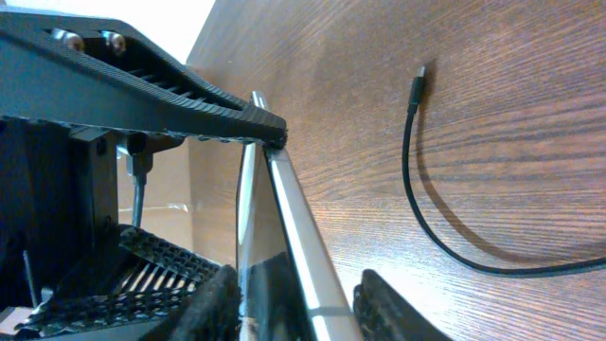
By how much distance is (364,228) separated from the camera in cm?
26.9

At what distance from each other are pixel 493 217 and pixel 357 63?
0.167 m

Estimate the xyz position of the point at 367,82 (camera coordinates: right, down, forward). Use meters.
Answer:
(0.058, -0.074, 0.262)

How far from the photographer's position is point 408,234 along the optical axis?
0.747 feet

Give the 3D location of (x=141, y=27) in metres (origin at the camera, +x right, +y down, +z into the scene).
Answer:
(-0.366, -0.326, 0.702)

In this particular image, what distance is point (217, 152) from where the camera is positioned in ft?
2.104

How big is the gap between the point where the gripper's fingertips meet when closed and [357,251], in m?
0.193

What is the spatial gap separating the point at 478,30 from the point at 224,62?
1.629ft

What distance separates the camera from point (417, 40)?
0.219 m

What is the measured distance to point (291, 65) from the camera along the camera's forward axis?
375 mm

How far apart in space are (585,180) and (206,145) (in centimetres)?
66.7

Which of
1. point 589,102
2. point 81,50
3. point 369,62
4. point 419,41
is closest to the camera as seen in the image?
point 81,50

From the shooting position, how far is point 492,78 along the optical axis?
175 mm

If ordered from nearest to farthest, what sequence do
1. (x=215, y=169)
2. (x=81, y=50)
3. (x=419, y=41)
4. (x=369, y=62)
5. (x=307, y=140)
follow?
(x=81, y=50)
(x=419, y=41)
(x=369, y=62)
(x=307, y=140)
(x=215, y=169)

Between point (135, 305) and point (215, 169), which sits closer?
point (135, 305)

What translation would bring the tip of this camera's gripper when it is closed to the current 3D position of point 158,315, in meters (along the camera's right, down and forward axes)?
(-0.053, 0.020, 0.020)

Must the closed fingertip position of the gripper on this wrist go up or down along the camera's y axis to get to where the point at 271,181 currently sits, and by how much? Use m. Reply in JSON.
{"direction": "up", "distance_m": 0.032}

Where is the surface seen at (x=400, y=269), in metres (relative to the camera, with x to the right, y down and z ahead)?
(0.077, 0.077, 0.235)

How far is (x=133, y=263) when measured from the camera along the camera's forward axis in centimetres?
14.2

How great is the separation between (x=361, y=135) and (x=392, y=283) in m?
0.124

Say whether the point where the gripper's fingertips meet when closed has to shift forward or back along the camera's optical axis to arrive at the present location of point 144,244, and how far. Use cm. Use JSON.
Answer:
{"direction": "forward", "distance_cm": 5.4}

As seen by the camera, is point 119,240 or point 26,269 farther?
point 119,240

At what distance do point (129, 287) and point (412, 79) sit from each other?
0.214 metres

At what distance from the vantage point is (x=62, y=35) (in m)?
0.078

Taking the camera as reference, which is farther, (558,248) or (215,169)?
(215,169)

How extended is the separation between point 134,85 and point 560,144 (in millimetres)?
184

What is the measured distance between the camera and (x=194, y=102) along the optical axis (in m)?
0.088
